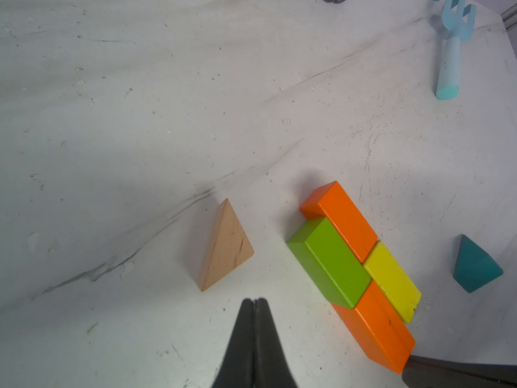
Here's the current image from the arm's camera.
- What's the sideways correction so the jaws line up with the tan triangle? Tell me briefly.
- Approximately 1.8cm to the left.
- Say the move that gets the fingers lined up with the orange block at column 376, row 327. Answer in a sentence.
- Move 9.2cm to the right and 8.1cm down to align with the orange block at column 376, row 327.
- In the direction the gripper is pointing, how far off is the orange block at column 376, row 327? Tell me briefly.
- Around 4.5cm forward.
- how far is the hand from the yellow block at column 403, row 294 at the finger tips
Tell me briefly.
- approx 15.9cm
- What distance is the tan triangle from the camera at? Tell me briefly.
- Roughly 14.8cm.
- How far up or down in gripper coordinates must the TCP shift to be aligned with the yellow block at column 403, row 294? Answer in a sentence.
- The gripper's vertical error to the yellow block at column 403, row 294, expressed in its own frame, is 7.5cm down.
